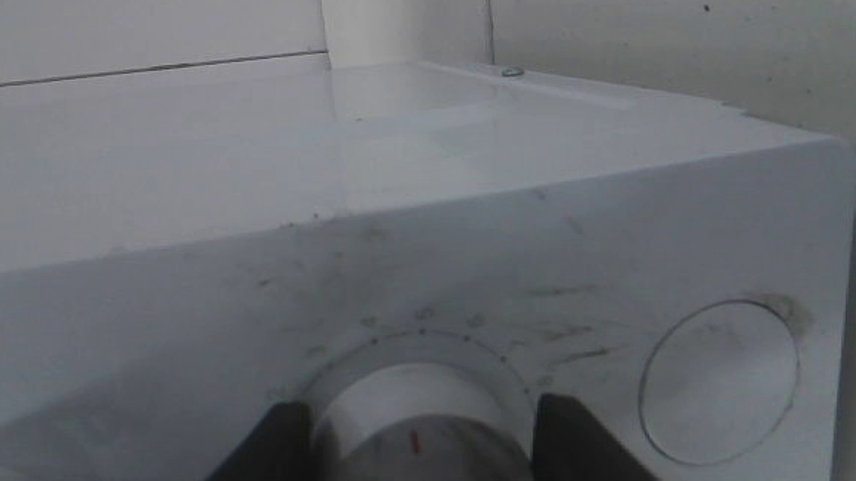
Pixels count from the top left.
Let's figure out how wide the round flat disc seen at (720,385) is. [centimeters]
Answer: Just about 3.5 cm.
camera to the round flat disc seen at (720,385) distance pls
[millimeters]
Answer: Approximately 146 mm.
